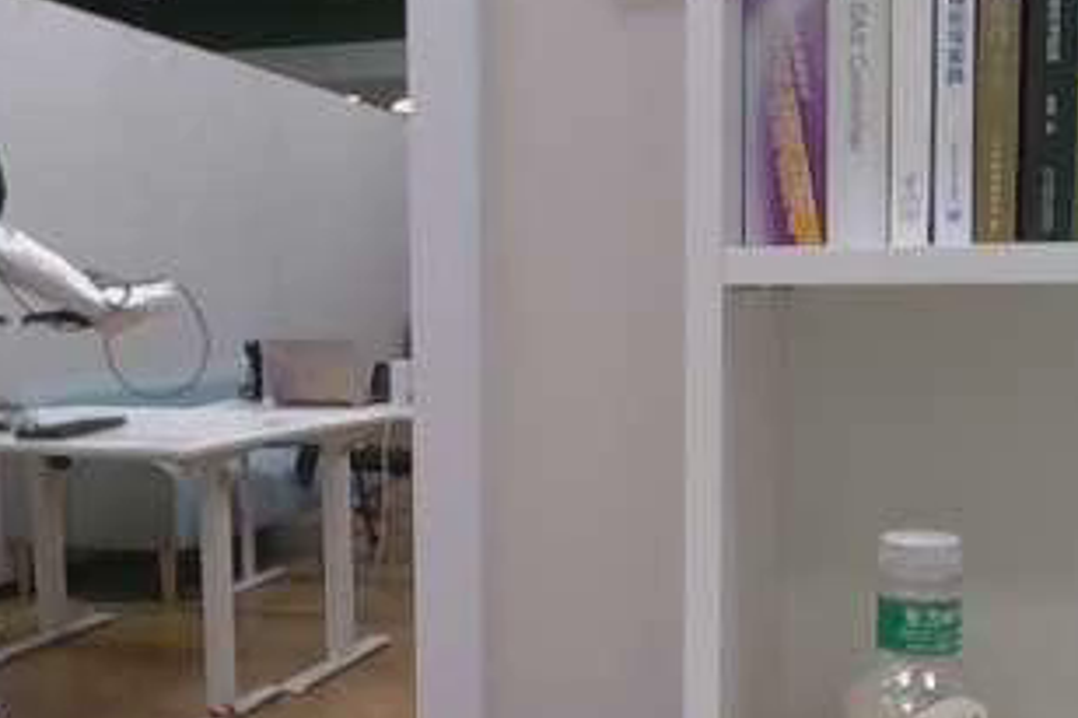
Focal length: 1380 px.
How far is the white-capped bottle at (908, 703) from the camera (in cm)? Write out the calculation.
Physical size ≈ 6.2 cm
Edge pixels: (848, 703), (978, 703)
Apparent size = 978 - 848 = 130 px
Depth = focal length · physical size / apparent size = 1380 · 6.2 / 130 = 65.8 cm
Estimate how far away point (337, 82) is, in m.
6.41
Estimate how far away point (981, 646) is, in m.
0.87
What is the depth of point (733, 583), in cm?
71.4
